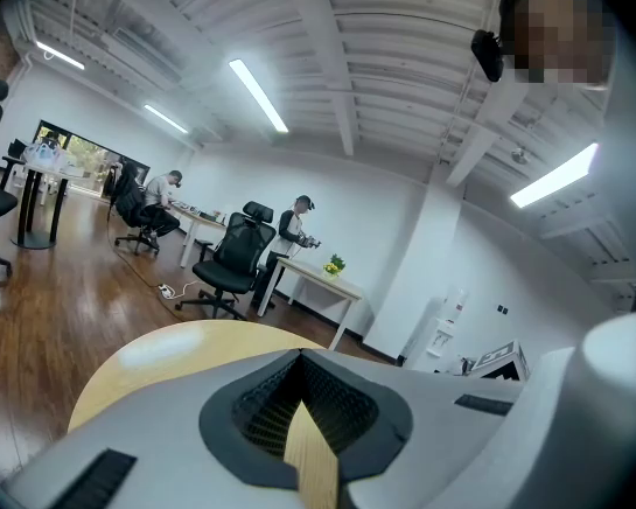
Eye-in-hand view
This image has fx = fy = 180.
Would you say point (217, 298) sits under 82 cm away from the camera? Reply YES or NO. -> NO
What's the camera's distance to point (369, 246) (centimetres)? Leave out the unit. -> 256.1
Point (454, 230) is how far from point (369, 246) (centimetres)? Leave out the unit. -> 121.3
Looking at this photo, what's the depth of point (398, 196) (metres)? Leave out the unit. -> 2.470
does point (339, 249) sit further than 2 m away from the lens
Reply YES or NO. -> YES
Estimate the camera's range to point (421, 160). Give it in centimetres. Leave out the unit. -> 236.1
